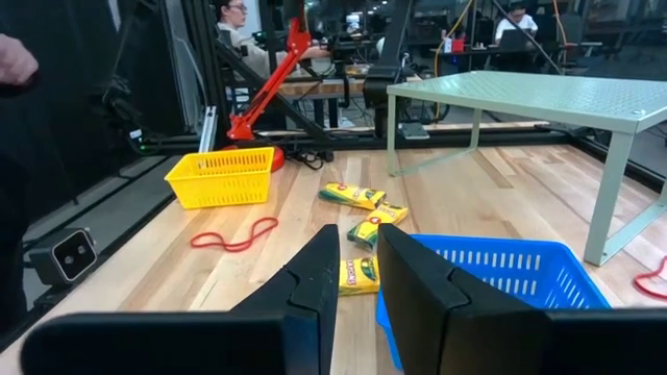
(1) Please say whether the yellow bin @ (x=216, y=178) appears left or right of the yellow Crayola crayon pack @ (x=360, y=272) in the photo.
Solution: left
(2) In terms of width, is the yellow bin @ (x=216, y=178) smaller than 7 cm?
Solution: no
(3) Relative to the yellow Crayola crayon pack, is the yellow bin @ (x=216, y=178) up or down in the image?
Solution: up
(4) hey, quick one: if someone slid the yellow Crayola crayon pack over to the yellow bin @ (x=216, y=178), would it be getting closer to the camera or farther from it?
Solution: farther
